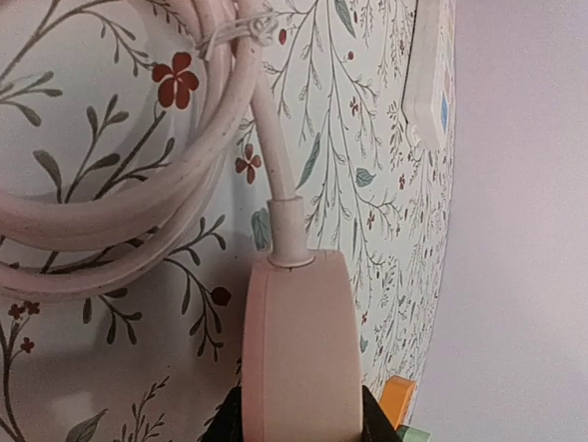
How far away from the viewer does the spot at 560,135 sit?
=> Around 18in
I'd like the distance from the camera to the spot at 487,121.
=> Around 20in
what depth is the spot at 442,223 at
=> Around 21in
Range to the spot at 528,248?
=> Around 20in
How far do you reckon the spot at 528,248 is from the spot at 487,121?
=> Around 9in
please estimate depth for the spot at 314,342
=> Around 3in
Give the depth of the spot at 122,423 relative to the camera.
=> Around 4in
